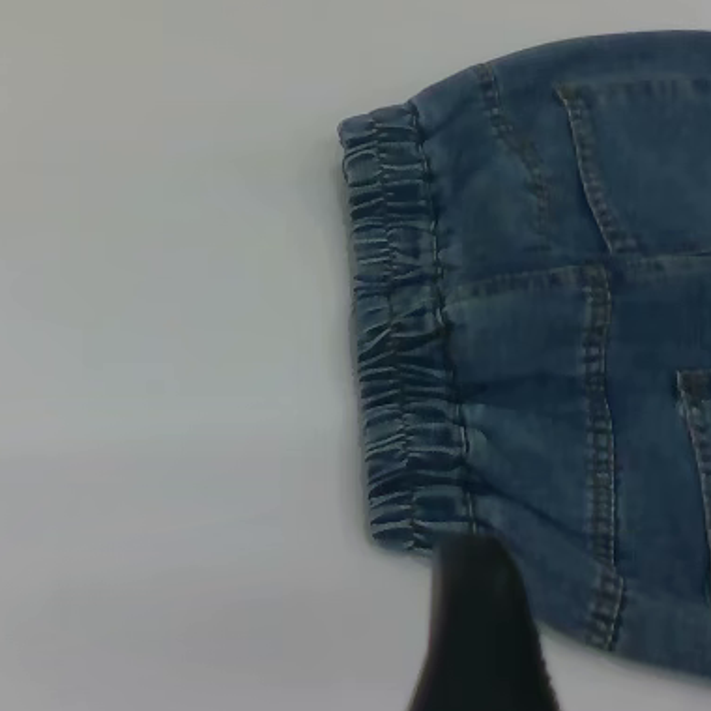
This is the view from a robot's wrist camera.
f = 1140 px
gripper aperture needed for the waistband, in millimetres? 40mm
Along the viewing direction, how far away is the waistband, in millimetres? 507mm
